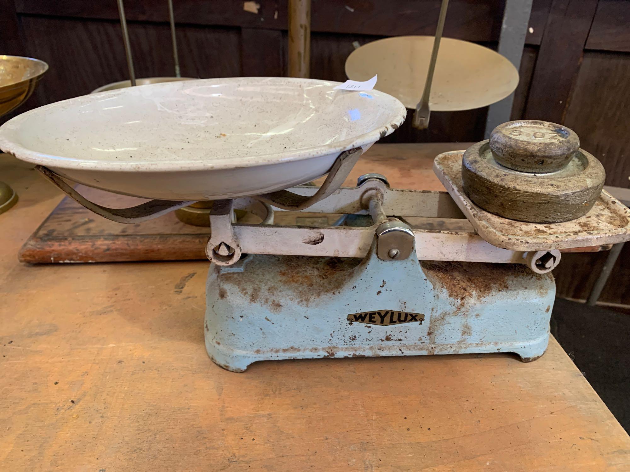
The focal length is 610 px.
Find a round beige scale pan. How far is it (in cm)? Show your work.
Location: (450, 76)
Edges: (346, 59), (517, 82)
Size in the image = sqrt((517 - 346)**2 + (82 - 59)**2) = 173 px
Real size ~ 21.7 cm
Depth = focal length * real size / size in the image = 610 * 21.7 / 173 = 76.5 cm
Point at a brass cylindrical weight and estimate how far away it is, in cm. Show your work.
Location: (531, 185)
Edges: (461, 165), (601, 187)
Size in the image = sqrt((601 - 461)**2 + (187 - 165)**2) = 142 px
Real size ~ 10.2 cm
Depth = focal length * real size / size in the image = 610 * 10.2 / 142 = 43.8 cm
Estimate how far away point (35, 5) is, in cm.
79.5
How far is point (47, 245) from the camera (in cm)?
58.1
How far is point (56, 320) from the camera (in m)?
0.521
